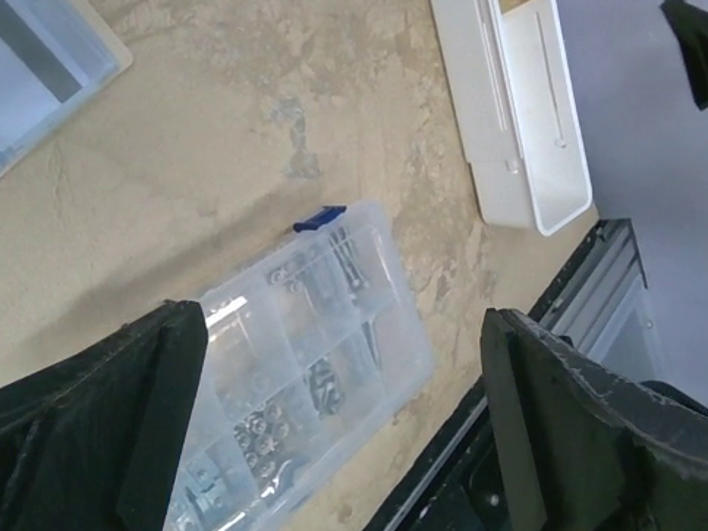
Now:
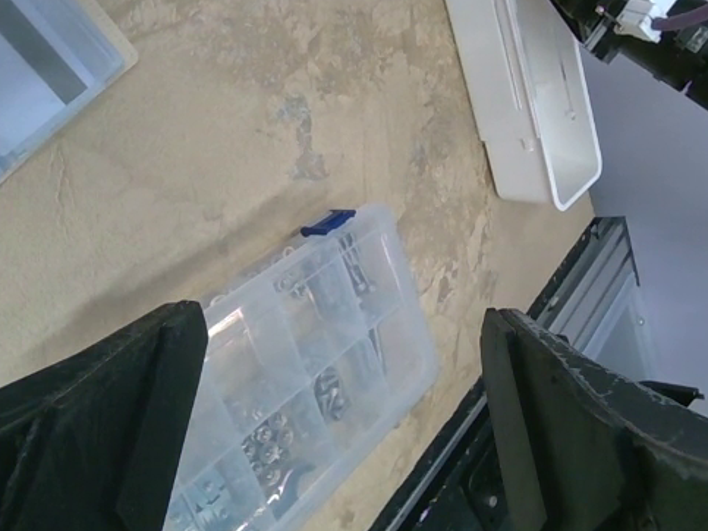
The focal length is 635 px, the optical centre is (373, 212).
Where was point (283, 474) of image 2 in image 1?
[278, 466]
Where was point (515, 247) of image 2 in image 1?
[515, 247]
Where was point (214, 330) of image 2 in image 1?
[210, 325]
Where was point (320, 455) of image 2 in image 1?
[315, 448]
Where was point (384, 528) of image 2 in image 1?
[384, 525]
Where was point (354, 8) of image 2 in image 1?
[347, 12]
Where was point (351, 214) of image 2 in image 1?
[342, 210]
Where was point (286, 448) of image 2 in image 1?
[281, 440]
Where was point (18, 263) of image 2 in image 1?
[16, 254]
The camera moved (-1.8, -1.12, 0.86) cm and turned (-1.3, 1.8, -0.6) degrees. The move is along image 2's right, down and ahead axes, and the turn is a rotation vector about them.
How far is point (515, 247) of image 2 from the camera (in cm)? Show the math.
In image 1: (515, 247)
Lens distortion: small
Corrected for the turn = (515, 247) rotated by (1.3, -1.8, 0.6) degrees = (494, 234)
Shift in x = 494 - 515 = -21 px
Pixels from centre = 494 - 373 = 121 px
Depth = (focal length × move right - pixels from centre × move ahead) / shift = (635 × (-1.8) - 121 × 0.86) / (-21) = (-1143 - 104.06) / (-21) = -1247.06 / (-21) = 59.4 cm
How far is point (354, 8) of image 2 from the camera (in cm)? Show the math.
In image 1: (347, 12)
Lens distortion: small
Corrected for the turn = (347, 12) rotated by (1.3, -1.8, 0.6) degrees = (329, -5)
Shift in x = 329 - 354 = -25 px
Pixels from centre = 329 - 373 = -44 px
Depth = (focal length × move right - pixels from centre × move ahead) / shift = (635 × (-1.8) - (-44) × 0.86) / (-25) = (-1143 - (-37.84)) / (-25) = -1105.16 / (-25) = 44.2 cm
